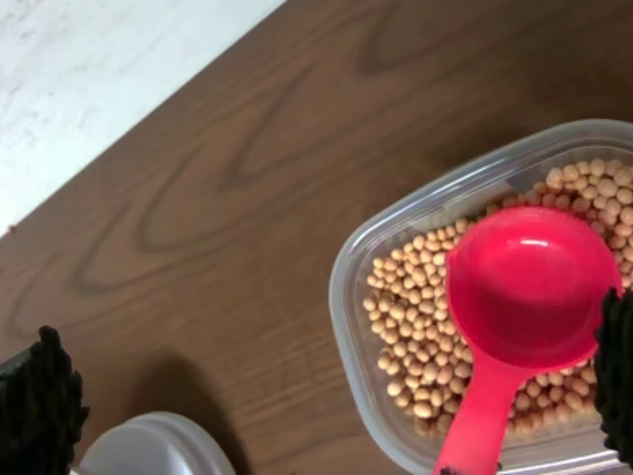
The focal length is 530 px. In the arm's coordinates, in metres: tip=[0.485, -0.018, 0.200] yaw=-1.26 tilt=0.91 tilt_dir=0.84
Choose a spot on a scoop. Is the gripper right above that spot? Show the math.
Scoop: pixel (534, 270)
Where the gripper would land: (503, 364)
Offset right in the image ≈ 0.013 m
Offset up in the image ≈ 0.036 m
Image right, in the arm's axes = (cos(yaw), sin(yaw)) = (cos(-1.26), sin(-1.26)) = (0.306, -0.952)
Image up, in the arm's axes = (-sin(yaw), cos(yaw)) = (0.952, 0.306)
Move = offset right × image right + offset up × image up = 0.013 × (0.306, -0.952) + 0.036 × (0.952, 0.306) = (0.038, -0.001) m
Goal = tip + move = (0.485, -0.018) + (0.038, -0.001) = (0.523, -0.019) m
Length of the move = √(0.038² + (-0.001)²) = 0.038 m
Lined up (within 0.02 m)? 0.038 ≥ 0.02, so no
